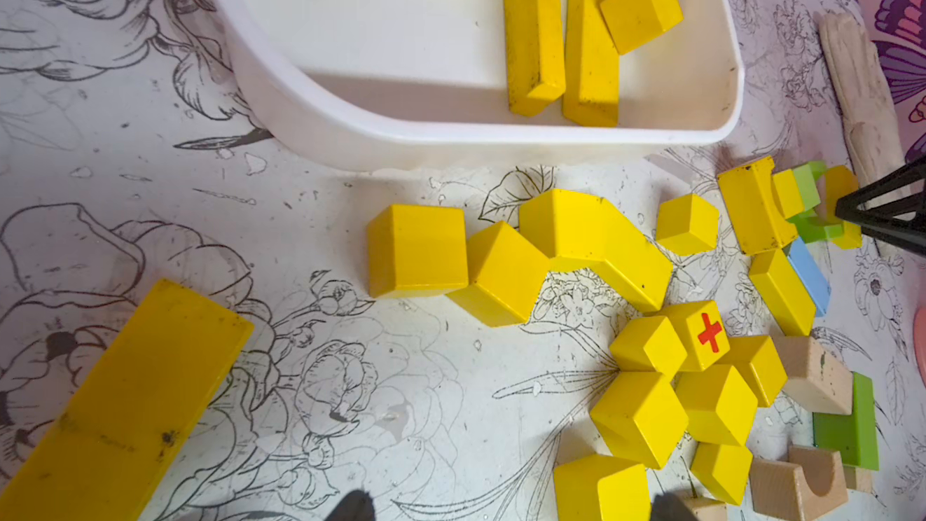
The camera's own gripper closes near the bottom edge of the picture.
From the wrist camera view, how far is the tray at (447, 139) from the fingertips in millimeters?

97 mm

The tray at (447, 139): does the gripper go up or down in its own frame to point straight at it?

up

